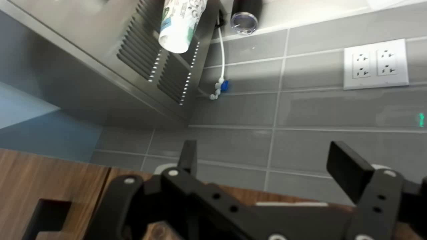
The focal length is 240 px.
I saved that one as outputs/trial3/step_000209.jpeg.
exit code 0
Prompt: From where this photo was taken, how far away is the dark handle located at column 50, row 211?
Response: Roughly 29 centimeters.

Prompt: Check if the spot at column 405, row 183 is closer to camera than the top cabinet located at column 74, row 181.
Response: Yes.

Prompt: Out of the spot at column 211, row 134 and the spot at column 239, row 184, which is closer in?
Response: The spot at column 239, row 184.

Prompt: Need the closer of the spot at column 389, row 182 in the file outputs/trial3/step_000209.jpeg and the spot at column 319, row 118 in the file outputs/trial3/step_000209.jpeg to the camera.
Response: The spot at column 389, row 182 in the file outputs/trial3/step_000209.jpeg.

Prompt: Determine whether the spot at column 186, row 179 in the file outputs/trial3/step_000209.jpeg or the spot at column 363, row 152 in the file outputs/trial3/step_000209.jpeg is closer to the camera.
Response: The spot at column 186, row 179 in the file outputs/trial3/step_000209.jpeg.

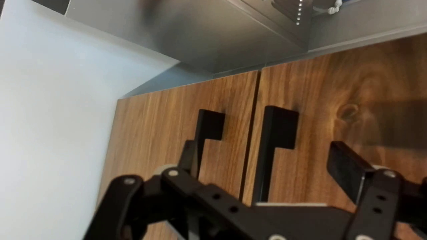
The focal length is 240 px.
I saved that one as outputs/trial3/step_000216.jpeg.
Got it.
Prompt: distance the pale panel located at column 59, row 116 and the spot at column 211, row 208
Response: Roughly 74 centimeters.

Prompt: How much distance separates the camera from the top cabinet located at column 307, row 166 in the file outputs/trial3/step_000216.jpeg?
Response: Roughly 21 centimeters.

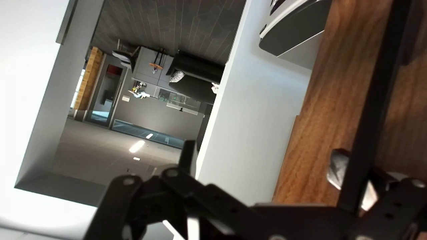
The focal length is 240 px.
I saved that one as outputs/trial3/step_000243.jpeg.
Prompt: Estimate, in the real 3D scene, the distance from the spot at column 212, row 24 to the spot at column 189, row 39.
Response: Roughly 91 centimeters.

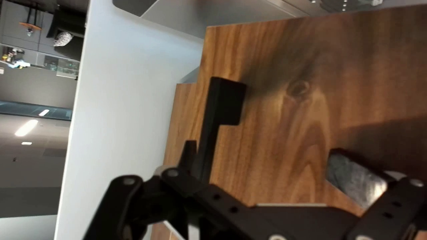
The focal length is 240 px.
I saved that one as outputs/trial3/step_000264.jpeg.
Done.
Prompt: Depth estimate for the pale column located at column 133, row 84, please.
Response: Roughly 83 centimeters.

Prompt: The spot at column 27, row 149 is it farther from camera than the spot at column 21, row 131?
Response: No.

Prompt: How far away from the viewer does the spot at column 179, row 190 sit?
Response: Roughly 10 centimeters.

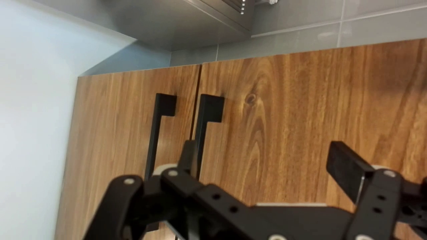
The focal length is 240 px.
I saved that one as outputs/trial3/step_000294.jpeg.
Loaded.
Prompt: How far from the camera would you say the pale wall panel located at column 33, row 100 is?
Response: Roughly 72 centimeters.

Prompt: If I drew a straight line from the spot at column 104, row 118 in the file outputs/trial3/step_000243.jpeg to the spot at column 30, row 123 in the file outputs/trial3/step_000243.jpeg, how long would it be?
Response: Roughly 579 centimeters.

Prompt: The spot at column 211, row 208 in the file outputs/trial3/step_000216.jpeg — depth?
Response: Roughly 8 centimeters.

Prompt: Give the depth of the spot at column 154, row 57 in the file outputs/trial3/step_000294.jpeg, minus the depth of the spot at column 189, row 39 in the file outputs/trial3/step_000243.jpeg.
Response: -337 centimeters.

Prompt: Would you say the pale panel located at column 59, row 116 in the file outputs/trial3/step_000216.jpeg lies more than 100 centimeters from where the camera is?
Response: No.

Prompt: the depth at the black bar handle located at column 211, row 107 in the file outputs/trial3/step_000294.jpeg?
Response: Roughly 32 centimeters.

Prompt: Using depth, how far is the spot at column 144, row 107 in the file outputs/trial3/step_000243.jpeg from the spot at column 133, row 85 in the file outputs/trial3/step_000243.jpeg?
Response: Roughly 66 centimeters.

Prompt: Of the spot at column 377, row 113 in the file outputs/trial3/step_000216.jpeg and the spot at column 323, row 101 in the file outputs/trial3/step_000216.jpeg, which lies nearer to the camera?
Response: The spot at column 377, row 113 in the file outputs/trial3/step_000216.jpeg.

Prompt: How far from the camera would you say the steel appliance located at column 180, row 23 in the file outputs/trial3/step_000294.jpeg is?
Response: Roughly 67 centimeters.

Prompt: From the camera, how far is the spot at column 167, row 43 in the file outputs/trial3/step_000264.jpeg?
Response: Roughly 87 centimeters.

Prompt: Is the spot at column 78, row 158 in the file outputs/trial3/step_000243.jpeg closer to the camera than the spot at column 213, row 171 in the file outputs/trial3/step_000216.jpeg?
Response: No.

